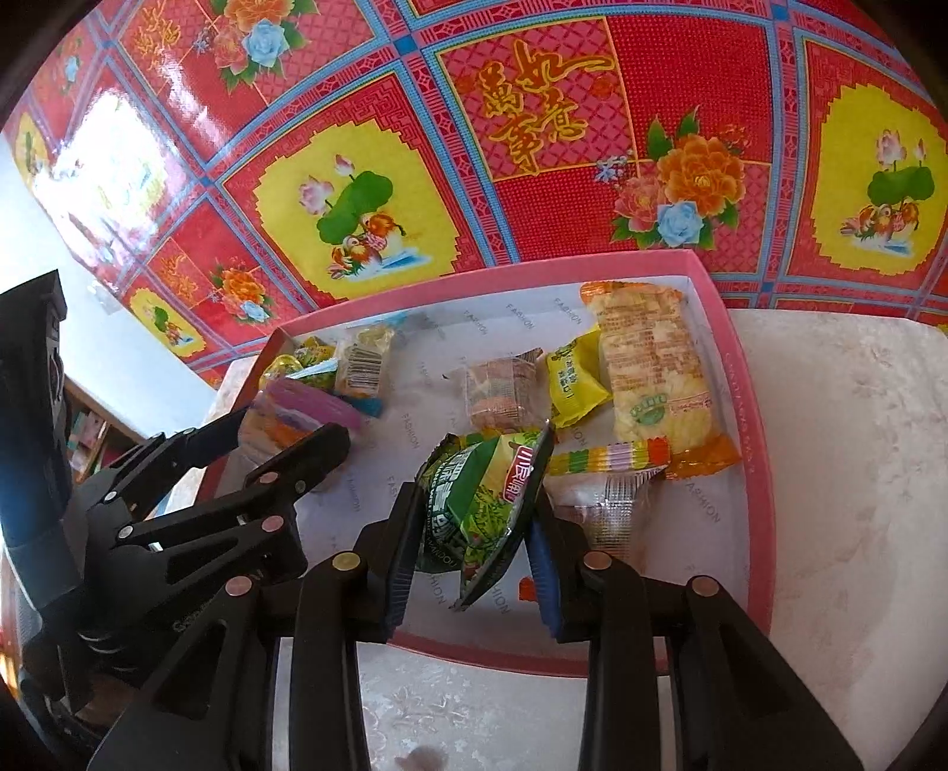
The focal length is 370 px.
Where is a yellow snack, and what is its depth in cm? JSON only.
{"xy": [577, 392], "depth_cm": 14.2}
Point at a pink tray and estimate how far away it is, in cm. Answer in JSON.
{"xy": [679, 263], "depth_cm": 15.0}
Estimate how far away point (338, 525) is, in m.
0.17
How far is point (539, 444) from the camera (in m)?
0.10
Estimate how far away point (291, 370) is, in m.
0.21
